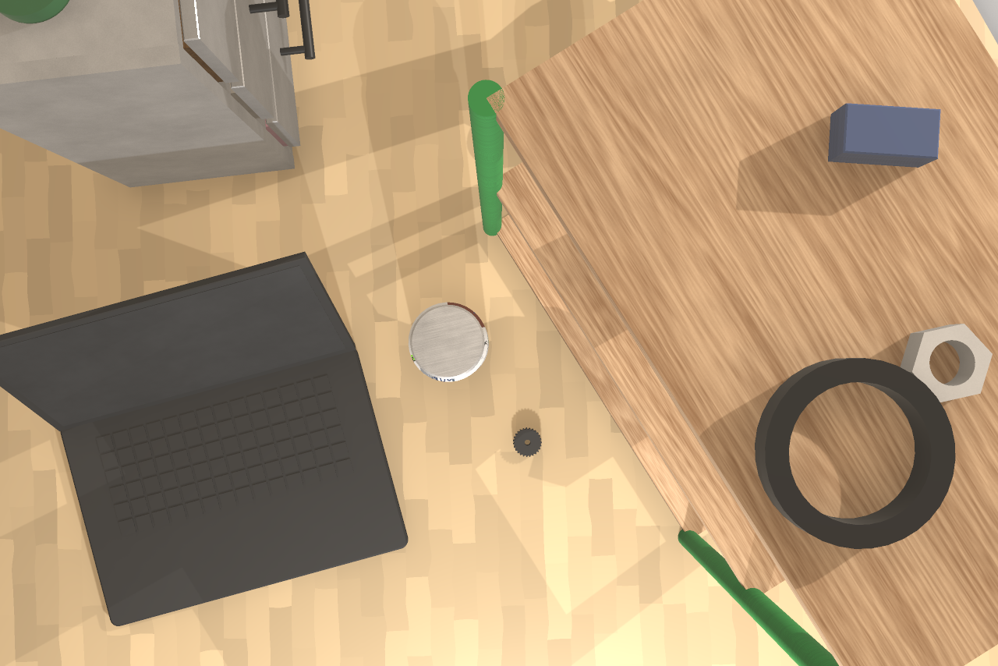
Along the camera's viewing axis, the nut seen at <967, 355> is 61 centimetres out.
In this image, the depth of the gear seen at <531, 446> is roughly 124 centimetres.
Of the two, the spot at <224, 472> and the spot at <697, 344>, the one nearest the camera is the spot at <697, 344>.
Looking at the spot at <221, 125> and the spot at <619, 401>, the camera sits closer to the spot at <221, 125>.
